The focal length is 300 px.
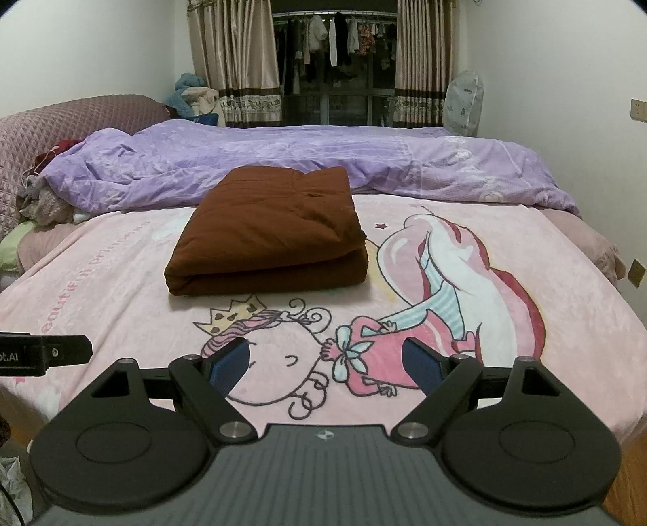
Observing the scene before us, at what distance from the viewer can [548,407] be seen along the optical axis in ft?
0.174

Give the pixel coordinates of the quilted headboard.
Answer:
(61, 121)

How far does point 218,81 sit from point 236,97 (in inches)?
11.19

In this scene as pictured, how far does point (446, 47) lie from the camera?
6.705 feet

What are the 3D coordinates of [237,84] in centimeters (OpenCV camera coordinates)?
(-77.6, -160.8, 217.5)

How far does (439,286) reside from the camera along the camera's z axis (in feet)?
1.380

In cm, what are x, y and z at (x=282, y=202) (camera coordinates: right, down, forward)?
(-6.4, -9.8, 42.7)

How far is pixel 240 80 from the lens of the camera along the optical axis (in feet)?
7.078

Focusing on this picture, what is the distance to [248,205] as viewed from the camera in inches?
16.60

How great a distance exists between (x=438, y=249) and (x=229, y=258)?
13.81 inches

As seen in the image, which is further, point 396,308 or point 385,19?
point 385,19

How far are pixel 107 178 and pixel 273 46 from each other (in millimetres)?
2126

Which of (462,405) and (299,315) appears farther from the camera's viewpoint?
(299,315)

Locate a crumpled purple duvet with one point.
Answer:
(283,162)

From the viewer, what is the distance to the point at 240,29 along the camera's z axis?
195.4 centimetres

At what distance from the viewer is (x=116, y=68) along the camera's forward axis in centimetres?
149.3

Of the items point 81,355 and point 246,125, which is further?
point 246,125

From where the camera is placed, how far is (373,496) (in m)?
0.039

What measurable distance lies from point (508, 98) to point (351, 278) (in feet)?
7.213
